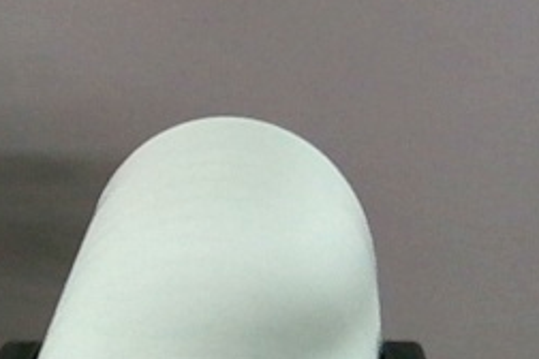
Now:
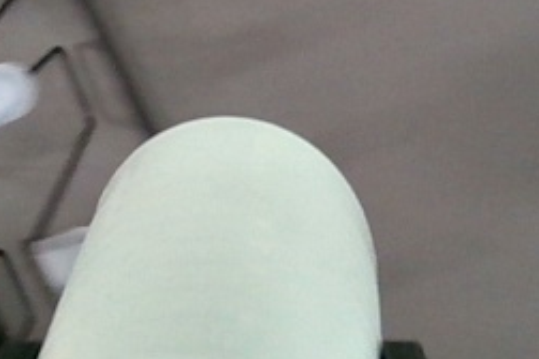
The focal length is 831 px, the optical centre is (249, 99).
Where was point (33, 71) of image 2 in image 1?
out of view
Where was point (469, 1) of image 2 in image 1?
[126, 95]
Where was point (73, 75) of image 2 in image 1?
out of view
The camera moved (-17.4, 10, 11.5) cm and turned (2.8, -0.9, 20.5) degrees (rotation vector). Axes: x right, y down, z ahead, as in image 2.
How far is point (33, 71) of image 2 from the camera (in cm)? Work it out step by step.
Same point in image 1: out of view, so can't triangulate
Estimated depth ≈ 41.9 cm
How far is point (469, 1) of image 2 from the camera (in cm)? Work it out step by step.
Same point in image 1: (126, 95)
Lens distortion: small
Without the rotation = (126, 95) rotated by (-2.8, 0.9, -20.5) degrees = (152, 176)
Shift in x = 152 − 469 = -317 px
Pixels from centre = 152 − 249 = -97 px
Depth = (focal length × move right − pixels from centre × move ahead) / shift = (831 × (-17.4) − (-97) × 11.5) / (-317) = (-14459.4 − (-1115.5)) / (-317) = -13343.9 / (-317) = 42.1 cm
